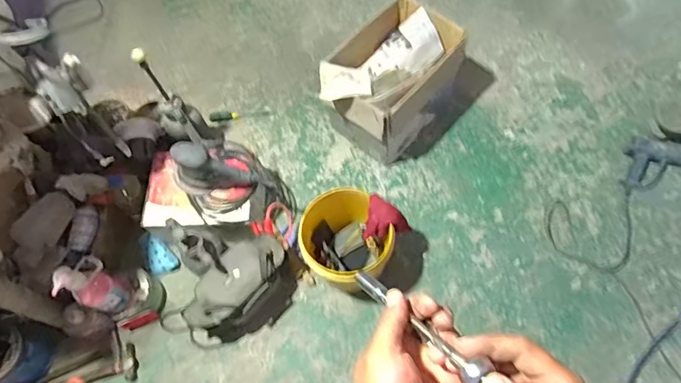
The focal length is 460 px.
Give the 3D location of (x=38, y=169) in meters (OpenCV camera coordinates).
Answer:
(-0.907, -0.065, 1.470)

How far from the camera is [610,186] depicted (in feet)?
4.947

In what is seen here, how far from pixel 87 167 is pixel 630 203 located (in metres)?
1.768

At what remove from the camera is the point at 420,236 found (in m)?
1.520

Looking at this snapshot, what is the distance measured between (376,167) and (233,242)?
559 millimetres

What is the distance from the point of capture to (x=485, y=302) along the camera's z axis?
4.606 feet

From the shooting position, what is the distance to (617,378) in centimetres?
126.6

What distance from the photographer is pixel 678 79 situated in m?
1.729

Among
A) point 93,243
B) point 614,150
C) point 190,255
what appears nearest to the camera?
point 190,255

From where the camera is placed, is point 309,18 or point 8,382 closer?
point 8,382

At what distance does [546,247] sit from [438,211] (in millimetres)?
364

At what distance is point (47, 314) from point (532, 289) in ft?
4.609

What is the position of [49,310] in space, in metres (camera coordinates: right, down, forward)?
(-0.790, 0.326, 1.313)

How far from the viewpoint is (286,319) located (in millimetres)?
1430

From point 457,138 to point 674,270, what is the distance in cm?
81.0

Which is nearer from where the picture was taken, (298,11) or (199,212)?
(199,212)

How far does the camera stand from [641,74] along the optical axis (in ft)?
5.548

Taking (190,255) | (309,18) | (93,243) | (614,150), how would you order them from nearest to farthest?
1. (190,255)
2. (93,243)
3. (614,150)
4. (309,18)

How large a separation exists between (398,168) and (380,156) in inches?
3.12

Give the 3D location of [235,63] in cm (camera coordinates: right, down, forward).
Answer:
(-40.4, -49.9, 185.5)

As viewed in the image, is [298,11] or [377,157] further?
[298,11]

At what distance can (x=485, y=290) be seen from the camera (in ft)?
4.651

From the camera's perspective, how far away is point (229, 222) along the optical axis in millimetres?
1388
